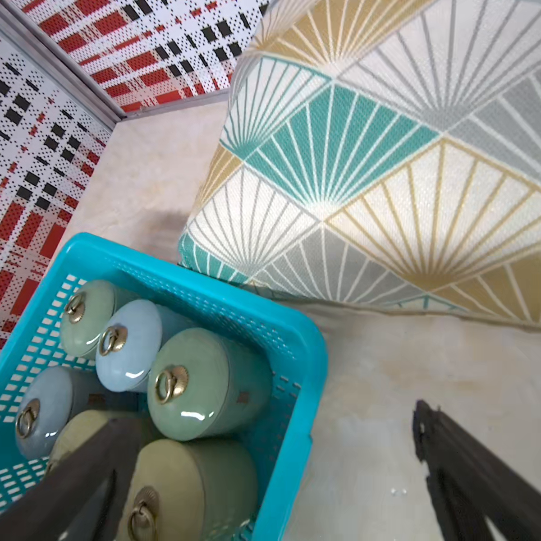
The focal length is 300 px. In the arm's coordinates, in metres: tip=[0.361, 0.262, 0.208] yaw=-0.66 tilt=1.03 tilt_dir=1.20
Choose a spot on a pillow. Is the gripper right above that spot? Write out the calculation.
Pillow: pixel (458, 160)
Going straight down, the gripper lands at: (373, 443)
Offset right in the picture ≈ 0.082 m
Offset up in the picture ≈ 0.118 m
Picture right, in the arm's axes = (cos(yaw), sin(yaw)) = (cos(-0.66), sin(-0.66)) = (0.790, -0.613)
Picture up, in the arm's axes = (-sin(yaw), cos(yaw)) = (0.613, 0.790)
Move = offset right × picture right + offset up × picture up = 0.082 × (0.790, -0.613) + 0.118 × (0.613, 0.790) = (0.137, 0.043) m
Target = tip + move = (0.361, 0.262) + (0.137, 0.043) = (0.498, 0.305) m
Length of the move = √(0.137² + 0.043²) = 0.144 m
Lined up (within 0.02 m)? 0.144 ≥ 0.02, so no
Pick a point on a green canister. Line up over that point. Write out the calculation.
Green canister: pixel (98, 297)
Going straight down, the gripper lands at: (373, 443)
Offset right in the picture ≈ -0.253 m
Offset up in the picture ≈ 0.125 m
Picture right, in the arm's axes = (cos(yaw), sin(yaw)) = (cos(-0.66), sin(-0.66)) = (0.790, -0.613)
Picture up, in the arm's axes = (-sin(yaw), cos(yaw)) = (0.613, 0.790)
Move = offset right × picture right + offset up × picture up = -0.253 × (0.790, -0.613) + 0.125 × (0.613, 0.790) = (-0.123, 0.254) m
Target = tip + move = (0.361, 0.262) + (-0.123, 0.254) = (0.238, 0.516) m
Length of the move = √((-0.123)² + 0.254²) = 0.282 m
Already lined up (within 0.02 m)? 0.282 ≥ 0.02, so no
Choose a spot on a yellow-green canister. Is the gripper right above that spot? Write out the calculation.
Yellow-green canister: pixel (194, 485)
Going straight down, the gripper lands at: (373, 443)
Offset right in the picture ≈ -0.108 m
Offset up in the picture ≈ -0.026 m
Picture right, in the arm's axes = (cos(yaw), sin(yaw)) = (cos(-0.66), sin(-0.66)) = (0.790, -0.613)
Picture up, in the arm's axes = (-sin(yaw), cos(yaw)) = (0.613, 0.790)
Move = offset right × picture right + offset up × picture up = -0.108 × (0.790, -0.613) + (-0.026) × (0.613, 0.790) = (-0.101, 0.046) m
Target = tip + move = (0.361, 0.262) + (-0.101, 0.046) = (0.260, 0.308) m
Length of the move = √((-0.101)² + 0.046²) = 0.111 m
Lined up (within 0.02 m)? 0.111 ≥ 0.02, so no
